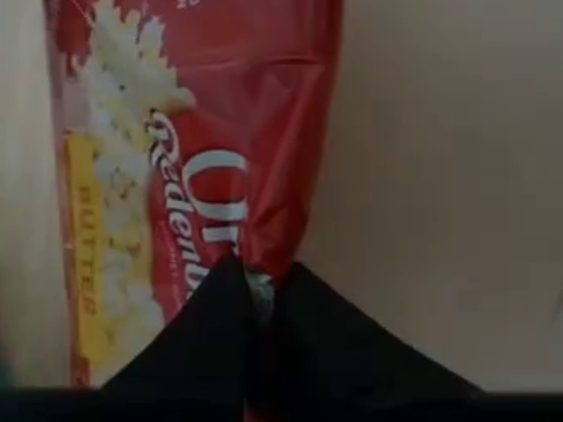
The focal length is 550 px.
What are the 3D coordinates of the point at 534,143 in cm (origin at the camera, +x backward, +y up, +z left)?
(-14.8, 1.7, -6.4)

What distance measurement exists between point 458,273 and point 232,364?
0.108 m

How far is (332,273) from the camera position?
0.170m

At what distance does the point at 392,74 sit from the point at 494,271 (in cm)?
6.0

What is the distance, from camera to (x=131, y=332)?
0.131 m

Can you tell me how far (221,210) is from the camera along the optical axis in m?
0.105

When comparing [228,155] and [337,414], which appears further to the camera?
[228,155]

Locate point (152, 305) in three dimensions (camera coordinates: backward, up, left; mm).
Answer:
(-124, -22, 30)

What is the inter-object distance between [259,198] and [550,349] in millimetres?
102

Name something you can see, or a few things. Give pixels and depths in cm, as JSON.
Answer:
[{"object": "bag", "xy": [196, 136], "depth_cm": 10.7}]

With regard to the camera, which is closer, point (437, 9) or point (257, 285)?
point (257, 285)

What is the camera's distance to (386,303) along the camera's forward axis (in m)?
0.167

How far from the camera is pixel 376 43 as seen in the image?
15.6 cm

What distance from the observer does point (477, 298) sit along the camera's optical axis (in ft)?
0.519

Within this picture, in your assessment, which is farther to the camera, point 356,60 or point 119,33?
point 356,60

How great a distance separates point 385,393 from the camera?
60 mm

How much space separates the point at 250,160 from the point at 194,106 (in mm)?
18

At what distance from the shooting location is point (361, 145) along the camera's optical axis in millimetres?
162
